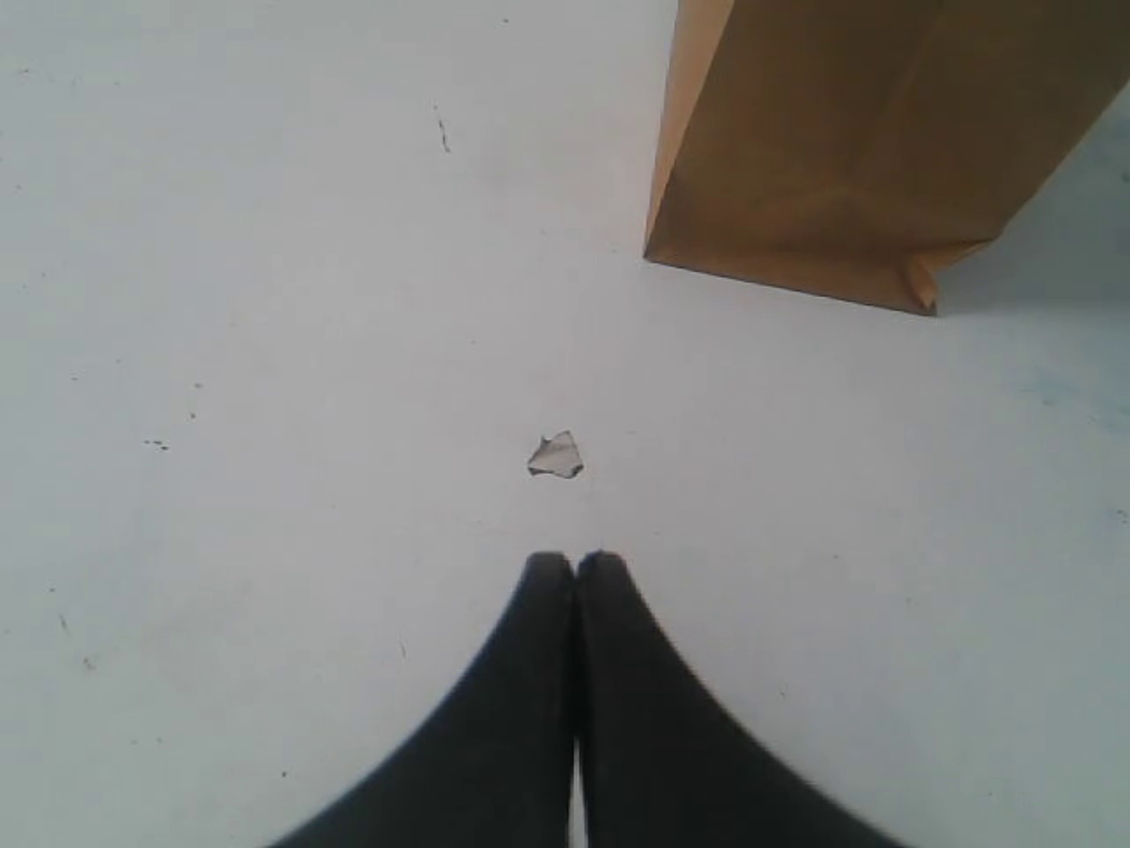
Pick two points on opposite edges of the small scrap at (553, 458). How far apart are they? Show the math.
True span ≈ 2.0 cm
Edge pixels: (529, 467), (577, 451)
Span in pixels = √((577 − 529)² + (467 − 451)²) = 51 px
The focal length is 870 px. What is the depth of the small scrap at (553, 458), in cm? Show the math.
Depth = focal length × true span / span in pixels = 870 × 2.0 / 51 = 34.1 cm
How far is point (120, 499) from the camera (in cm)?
29.6
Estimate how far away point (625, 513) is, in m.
0.322
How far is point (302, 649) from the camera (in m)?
0.271
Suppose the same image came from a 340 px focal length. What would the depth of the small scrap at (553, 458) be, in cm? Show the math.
Depth = focal length × true span / span in pixels = 340 × 2.0 / 51 = 13.3 cm
